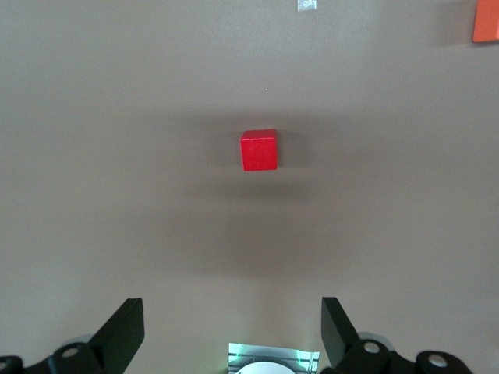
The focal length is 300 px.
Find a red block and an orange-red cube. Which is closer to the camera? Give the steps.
Red block: pixel (258, 150), depth ≈ 42.5 cm
Orange-red cube: pixel (486, 20), depth ≈ 36.6 cm
Comparison: 36.6 < 42.5
Closer to the camera: orange-red cube
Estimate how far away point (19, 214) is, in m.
0.554
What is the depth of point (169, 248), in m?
0.561
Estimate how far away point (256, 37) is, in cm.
41.0
